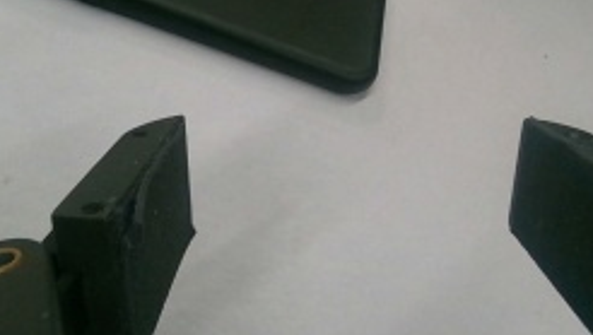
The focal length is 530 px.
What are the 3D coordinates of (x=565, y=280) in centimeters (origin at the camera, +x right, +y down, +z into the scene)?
(4.7, 2.0, 9.1)

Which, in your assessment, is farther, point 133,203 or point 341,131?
point 341,131

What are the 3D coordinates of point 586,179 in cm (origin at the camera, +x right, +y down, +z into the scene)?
(4.7, 0.2, 8.5)

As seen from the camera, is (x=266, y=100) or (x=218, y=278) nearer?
(x=218, y=278)

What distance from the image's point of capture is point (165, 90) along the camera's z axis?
170 millimetres

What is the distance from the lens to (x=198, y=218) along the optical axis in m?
0.156

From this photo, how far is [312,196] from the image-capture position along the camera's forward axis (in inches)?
6.78

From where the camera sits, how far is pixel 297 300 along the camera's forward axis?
0.511 feet

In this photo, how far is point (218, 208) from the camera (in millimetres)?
159

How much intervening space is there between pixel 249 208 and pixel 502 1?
17.8cm

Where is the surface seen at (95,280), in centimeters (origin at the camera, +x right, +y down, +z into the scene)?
(-2.6, 1.5, 6.9)

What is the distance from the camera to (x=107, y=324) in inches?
2.80

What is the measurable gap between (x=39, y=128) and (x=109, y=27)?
0.044 m

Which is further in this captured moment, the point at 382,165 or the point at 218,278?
the point at 382,165

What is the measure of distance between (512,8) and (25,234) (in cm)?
23.5

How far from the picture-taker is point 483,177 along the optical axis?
201mm

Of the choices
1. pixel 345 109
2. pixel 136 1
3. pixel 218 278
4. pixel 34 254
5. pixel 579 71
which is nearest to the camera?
pixel 34 254

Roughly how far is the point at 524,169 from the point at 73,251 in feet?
0.276

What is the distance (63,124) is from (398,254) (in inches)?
4.42

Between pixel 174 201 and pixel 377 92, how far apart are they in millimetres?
125

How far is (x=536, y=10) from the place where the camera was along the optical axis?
26.2 cm

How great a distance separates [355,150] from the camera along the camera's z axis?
186mm

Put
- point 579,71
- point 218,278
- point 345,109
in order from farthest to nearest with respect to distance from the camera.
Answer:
point 579,71 > point 345,109 > point 218,278
